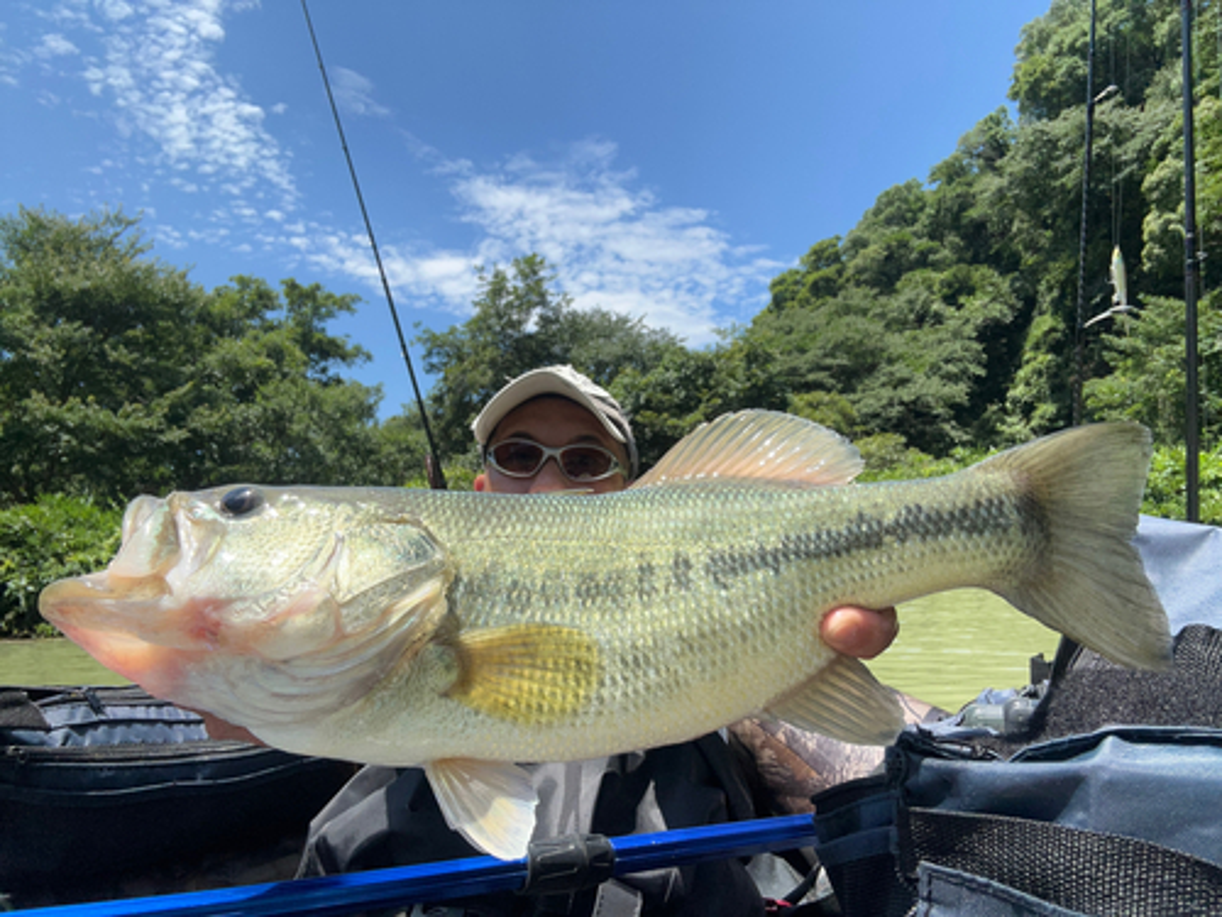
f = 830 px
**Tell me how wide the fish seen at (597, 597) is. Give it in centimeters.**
~12.9 cm

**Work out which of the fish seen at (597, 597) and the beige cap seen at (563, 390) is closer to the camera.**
the fish

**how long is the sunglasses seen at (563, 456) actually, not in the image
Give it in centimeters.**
~13.4 cm

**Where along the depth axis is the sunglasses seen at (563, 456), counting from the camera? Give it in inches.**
~31.8 in

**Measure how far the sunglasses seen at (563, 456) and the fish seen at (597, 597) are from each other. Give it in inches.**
~15.4 in

